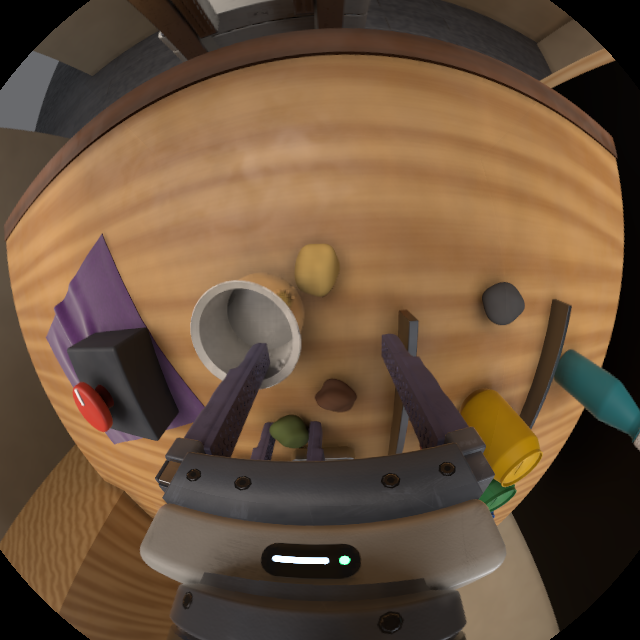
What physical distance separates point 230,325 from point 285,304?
3.37 inches

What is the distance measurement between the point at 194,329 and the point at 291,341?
0.256ft

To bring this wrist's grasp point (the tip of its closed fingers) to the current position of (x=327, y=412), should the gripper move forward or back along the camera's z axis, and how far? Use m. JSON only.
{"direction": "forward", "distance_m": 0.057}

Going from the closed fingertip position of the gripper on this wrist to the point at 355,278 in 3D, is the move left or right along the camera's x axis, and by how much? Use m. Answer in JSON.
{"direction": "right", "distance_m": 0.024}

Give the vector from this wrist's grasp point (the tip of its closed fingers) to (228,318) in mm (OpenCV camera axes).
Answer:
(-81, -22, 25)

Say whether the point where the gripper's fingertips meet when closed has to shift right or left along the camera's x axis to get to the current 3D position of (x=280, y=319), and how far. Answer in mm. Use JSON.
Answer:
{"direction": "left", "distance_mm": 35}

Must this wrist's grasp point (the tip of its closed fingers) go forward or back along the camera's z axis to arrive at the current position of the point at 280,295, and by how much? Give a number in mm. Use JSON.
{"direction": "back", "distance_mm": 22}

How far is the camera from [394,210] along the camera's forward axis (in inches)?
6.40

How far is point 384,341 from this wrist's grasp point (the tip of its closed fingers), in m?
0.042

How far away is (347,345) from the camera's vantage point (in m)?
0.200

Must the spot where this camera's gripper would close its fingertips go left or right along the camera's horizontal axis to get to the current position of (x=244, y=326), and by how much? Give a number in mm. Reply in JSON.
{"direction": "left", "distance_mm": 67}

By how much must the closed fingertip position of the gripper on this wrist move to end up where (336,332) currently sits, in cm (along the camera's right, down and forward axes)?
(1.0, -1.1, 2.9)

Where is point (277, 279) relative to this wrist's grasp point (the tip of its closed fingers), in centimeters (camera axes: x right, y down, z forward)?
(-3.4, -5.1, 0.4)

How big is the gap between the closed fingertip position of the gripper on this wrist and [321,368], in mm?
46

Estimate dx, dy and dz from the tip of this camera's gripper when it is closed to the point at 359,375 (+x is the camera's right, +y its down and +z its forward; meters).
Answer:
(0.033, 0.029, 0.042)

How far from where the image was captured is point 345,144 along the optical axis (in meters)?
0.146

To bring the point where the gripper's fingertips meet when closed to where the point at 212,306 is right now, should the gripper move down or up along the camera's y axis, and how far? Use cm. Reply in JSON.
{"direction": "up", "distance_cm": 3.0}

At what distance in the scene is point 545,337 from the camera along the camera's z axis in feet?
0.627

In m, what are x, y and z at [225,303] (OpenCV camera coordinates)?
(-0.077, -0.013, 0.182)

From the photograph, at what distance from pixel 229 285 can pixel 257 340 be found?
0.255ft
